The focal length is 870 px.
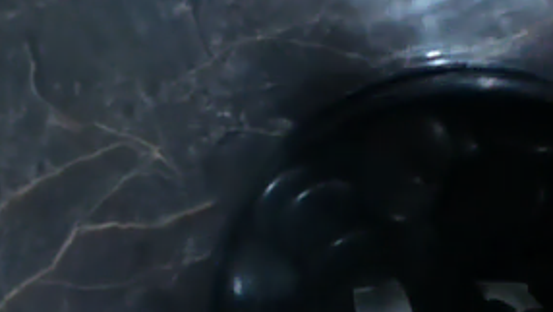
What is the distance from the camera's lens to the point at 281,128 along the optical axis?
254mm

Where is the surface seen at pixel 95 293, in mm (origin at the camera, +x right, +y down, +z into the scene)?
(-56, 42, 273)

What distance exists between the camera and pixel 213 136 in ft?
0.845

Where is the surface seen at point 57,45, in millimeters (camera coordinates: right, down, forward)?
(-65, -33, 259)

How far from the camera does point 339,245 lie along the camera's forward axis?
0.208 m

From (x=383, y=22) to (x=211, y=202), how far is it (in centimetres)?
7.4

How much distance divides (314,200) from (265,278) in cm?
2.2

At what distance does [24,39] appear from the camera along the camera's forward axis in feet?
0.851

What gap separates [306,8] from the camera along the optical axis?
0.246 metres

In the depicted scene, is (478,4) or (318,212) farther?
(478,4)

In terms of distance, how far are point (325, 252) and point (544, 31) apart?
89mm

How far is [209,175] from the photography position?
0.854 feet

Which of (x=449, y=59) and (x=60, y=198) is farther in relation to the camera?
(x=60, y=198)

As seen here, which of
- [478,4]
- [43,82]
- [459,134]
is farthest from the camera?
[43,82]

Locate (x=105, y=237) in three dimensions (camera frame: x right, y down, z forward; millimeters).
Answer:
(-52, 25, 269)

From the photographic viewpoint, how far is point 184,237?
26.5 cm

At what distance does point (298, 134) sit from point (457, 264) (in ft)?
0.217

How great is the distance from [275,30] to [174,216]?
6.4 centimetres

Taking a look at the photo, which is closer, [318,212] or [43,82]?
[318,212]

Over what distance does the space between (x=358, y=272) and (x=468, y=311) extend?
0.090 feet

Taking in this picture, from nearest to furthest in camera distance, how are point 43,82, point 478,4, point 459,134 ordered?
point 459,134 < point 478,4 < point 43,82

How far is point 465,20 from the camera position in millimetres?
240

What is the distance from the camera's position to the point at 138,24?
0.833 feet
